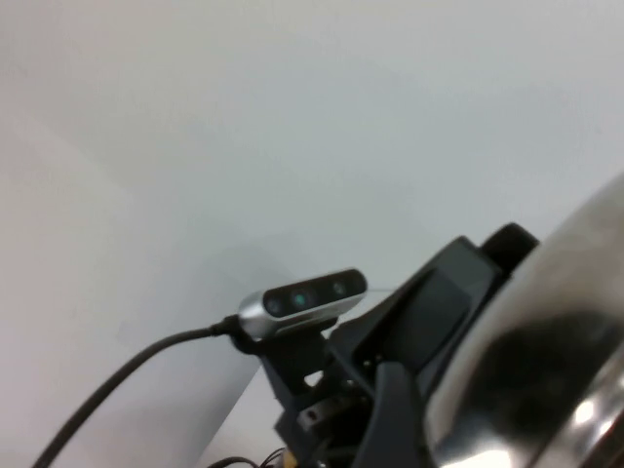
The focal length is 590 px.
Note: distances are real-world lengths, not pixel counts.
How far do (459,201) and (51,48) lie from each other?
55.7cm

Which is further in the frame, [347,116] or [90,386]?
[90,386]

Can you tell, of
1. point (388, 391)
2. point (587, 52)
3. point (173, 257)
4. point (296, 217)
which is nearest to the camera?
point (388, 391)

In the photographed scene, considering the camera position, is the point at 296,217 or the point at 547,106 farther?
the point at 296,217

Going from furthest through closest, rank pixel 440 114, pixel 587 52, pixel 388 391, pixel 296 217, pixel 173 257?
pixel 173 257 → pixel 296 217 → pixel 440 114 → pixel 587 52 → pixel 388 391

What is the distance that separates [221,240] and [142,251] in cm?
13.3

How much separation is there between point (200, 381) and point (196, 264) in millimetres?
208

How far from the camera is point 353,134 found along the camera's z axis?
2.172ft

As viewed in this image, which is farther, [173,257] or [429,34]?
[173,257]

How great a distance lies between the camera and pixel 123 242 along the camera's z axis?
97.2 centimetres

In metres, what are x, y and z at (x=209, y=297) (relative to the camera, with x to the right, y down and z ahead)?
(-0.188, 0.095, 1.102)

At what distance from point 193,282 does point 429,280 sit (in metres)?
0.894

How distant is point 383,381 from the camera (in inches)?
4.13

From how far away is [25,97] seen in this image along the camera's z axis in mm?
857

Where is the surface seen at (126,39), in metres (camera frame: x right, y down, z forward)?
(-0.218, -0.247, 0.709)

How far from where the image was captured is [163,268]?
1030 mm

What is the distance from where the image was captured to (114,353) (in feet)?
3.293

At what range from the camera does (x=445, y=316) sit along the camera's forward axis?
8.32 inches

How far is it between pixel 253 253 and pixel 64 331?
0.325 metres

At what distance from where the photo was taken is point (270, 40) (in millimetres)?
594

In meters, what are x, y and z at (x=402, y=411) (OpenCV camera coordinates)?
(0.015, 0.026, 0.094)

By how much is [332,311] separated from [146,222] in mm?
733

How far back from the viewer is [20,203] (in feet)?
2.815
